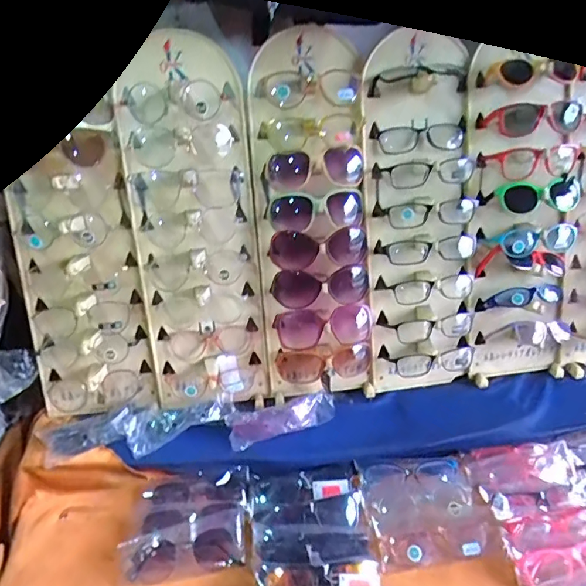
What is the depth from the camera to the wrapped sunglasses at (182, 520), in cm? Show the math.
Opposite edges: (118, 547), (245, 547)
True size across the line of sight: about 16.8 cm
Size in pixels = 245 - 118 = 127 px
Focal length: about 470 px
Depth = focal length * true size / size in pixels = 470 * 16.8 / 127 = 62.2 cm
